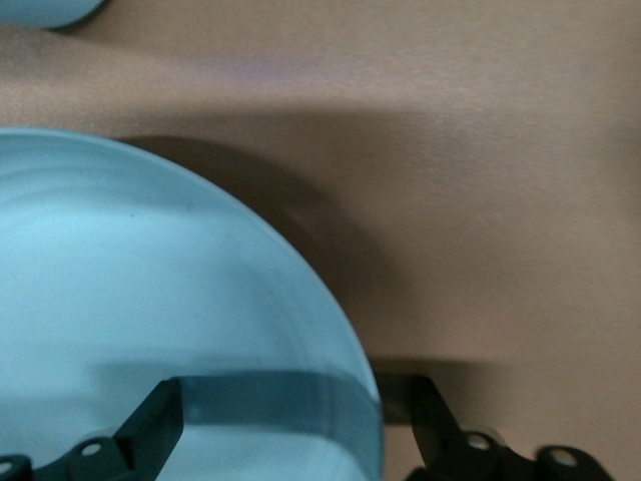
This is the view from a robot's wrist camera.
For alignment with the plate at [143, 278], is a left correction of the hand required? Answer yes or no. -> yes
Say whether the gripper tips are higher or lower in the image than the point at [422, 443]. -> higher
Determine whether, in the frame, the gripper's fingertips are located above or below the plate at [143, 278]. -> below
